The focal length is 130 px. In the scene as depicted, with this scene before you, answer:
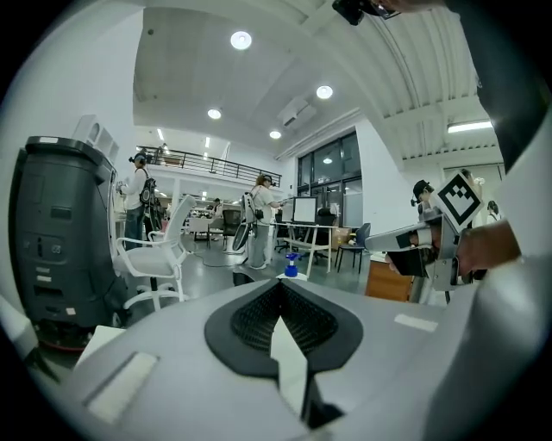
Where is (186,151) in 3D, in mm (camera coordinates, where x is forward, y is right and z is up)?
(4981, -4308, 3153)

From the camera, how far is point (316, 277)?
5.532 ft

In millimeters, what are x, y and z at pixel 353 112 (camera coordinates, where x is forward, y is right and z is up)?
(3487, 2641, 3761)

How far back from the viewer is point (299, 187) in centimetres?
640.3

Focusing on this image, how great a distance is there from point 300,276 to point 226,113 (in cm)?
677.0

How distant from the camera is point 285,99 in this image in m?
3.965

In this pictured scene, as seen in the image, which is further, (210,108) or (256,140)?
(256,140)

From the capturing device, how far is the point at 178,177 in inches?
169.98

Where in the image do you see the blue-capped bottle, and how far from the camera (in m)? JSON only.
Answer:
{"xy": [291, 265], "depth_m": 0.291}

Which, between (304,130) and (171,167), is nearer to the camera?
(171,167)

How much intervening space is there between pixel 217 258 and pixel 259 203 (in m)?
1.315

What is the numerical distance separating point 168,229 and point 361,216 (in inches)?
197.24

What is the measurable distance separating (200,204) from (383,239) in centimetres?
650.5

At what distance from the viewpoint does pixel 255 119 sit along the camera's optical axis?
5034mm

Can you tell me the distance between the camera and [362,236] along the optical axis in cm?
201.7

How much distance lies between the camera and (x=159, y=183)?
4.211 metres

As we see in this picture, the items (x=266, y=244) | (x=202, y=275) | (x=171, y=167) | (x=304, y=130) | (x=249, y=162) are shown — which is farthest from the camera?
(x=249, y=162)

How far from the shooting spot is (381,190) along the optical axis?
132.82 inches
